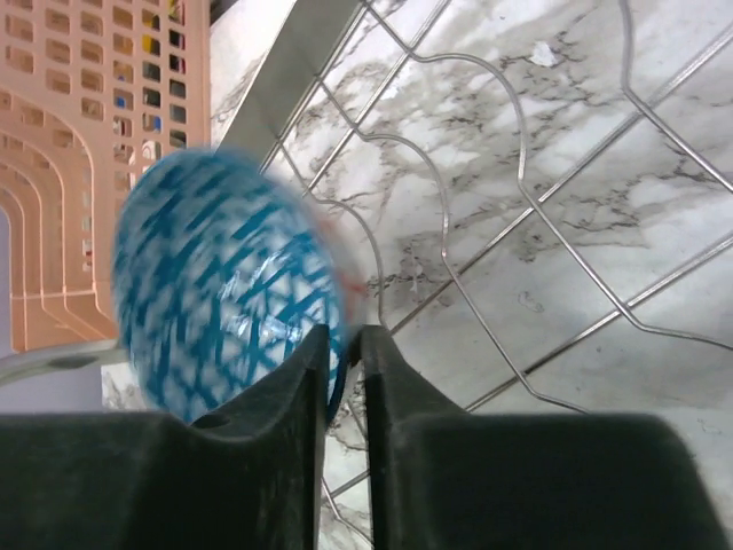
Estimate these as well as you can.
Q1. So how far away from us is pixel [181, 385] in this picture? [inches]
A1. 7.5 inches

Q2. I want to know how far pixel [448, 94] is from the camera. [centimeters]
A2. 21.9 centimeters

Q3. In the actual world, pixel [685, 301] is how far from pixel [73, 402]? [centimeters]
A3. 67.1 centimeters

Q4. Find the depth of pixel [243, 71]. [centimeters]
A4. 34.5 centimeters

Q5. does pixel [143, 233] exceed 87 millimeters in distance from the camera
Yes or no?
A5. yes

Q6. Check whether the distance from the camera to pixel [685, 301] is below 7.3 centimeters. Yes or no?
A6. no

